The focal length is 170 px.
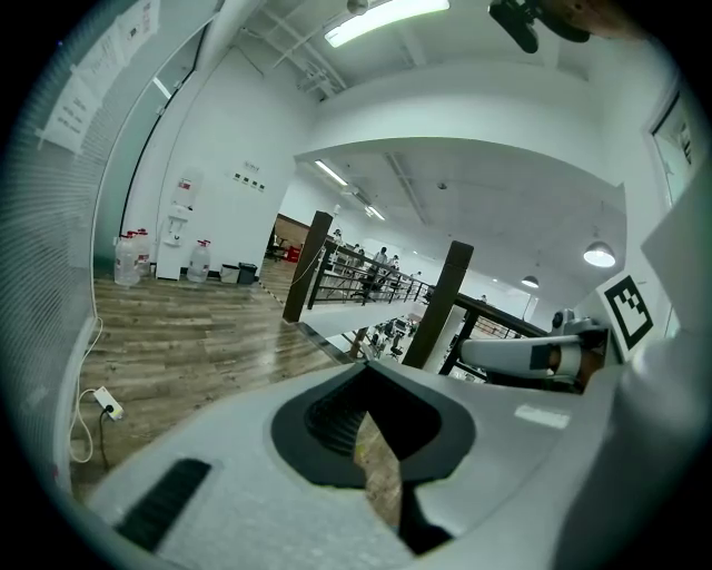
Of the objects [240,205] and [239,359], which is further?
[240,205]

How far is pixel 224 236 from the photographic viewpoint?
1948 mm

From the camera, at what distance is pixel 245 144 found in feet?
5.40

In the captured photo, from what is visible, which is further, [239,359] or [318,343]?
[318,343]

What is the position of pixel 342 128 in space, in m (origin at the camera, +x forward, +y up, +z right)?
(1.732, 1.969, -0.248)

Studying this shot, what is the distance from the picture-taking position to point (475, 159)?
237.5 cm

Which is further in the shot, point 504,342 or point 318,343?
point 318,343

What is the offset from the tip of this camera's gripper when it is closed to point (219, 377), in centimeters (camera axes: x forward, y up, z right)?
(67.2, -55.7, -89.4)

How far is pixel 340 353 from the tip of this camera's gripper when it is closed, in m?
1.69

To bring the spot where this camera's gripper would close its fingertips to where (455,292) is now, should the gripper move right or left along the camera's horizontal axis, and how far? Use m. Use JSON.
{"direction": "right", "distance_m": 0.569}

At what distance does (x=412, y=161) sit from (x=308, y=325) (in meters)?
3.95

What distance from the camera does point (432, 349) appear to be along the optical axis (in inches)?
39.85

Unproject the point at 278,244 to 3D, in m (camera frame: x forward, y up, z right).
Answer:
(5.058, 1.175, -2.666)

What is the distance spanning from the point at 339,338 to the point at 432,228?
5108 mm

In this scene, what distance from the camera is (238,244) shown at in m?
2.17

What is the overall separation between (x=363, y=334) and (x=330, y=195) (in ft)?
16.47

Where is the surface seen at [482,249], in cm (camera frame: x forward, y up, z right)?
(514.7, 108.4, 425.8)

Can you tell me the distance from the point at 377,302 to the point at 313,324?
225.2 centimetres

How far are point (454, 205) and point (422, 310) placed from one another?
4264mm

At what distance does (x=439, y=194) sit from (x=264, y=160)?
4.21 metres

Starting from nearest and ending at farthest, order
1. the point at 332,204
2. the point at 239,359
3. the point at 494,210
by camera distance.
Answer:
the point at 239,359 → the point at 494,210 → the point at 332,204

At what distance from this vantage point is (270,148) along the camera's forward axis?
194.5 cm

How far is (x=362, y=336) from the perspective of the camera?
143.25 inches

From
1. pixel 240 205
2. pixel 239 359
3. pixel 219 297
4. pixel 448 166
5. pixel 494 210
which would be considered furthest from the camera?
pixel 494 210

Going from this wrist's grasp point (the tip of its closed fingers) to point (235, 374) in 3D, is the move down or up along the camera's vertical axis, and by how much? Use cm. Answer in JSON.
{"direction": "down", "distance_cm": 56.5}

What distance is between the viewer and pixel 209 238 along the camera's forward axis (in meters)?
1.79

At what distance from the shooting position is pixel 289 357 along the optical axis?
1.27 metres
